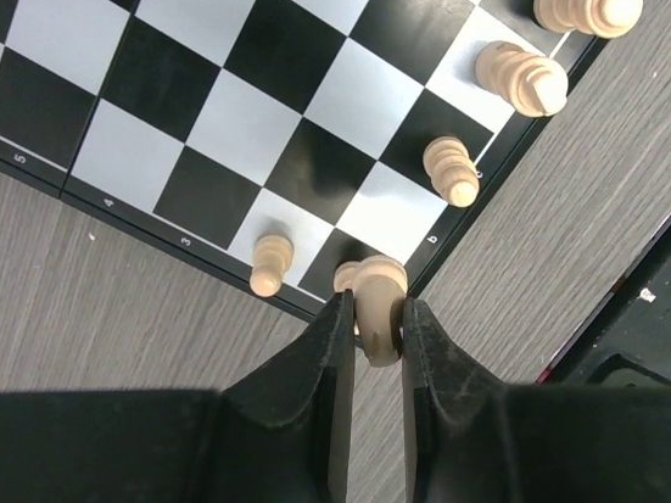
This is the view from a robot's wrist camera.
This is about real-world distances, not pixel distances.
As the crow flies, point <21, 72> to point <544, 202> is 20.4 centimeters.
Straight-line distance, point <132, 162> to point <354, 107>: 8.5 centimeters.
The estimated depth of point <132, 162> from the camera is 20.2 centimeters.
